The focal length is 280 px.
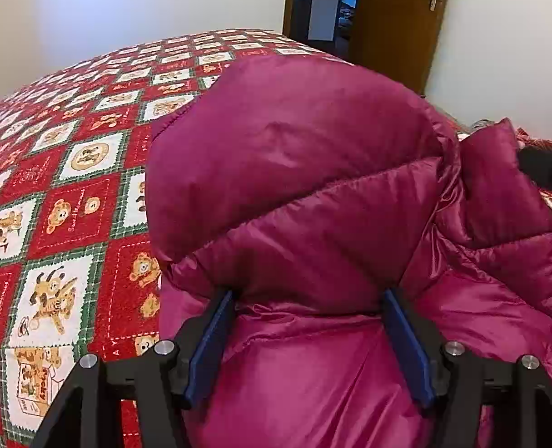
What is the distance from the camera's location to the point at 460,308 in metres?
0.114

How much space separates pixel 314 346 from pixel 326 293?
24 mm

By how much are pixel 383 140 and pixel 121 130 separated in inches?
13.10

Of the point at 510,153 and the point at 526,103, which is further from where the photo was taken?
the point at 526,103

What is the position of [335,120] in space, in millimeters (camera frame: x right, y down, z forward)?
(24, -42, 107)

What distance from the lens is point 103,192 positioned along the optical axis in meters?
0.232

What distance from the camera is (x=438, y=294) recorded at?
0.407ft

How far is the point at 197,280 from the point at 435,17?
2.218m

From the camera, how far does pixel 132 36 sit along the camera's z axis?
4.671ft

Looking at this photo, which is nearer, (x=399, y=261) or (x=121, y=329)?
(x=399, y=261)

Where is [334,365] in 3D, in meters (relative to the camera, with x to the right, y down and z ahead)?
(0.023, 0.059, 0.104)

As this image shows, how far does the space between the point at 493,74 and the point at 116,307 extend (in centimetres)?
204.3

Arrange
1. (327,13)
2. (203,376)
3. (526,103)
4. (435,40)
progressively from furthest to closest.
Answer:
(327,13) → (435,40) → (526,103) → (203,376)

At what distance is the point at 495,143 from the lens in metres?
0.115

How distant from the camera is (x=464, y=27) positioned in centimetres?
122.6

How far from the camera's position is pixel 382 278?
0.118 m

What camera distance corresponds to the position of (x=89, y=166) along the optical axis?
26.1cm

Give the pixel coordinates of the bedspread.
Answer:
[55,202]
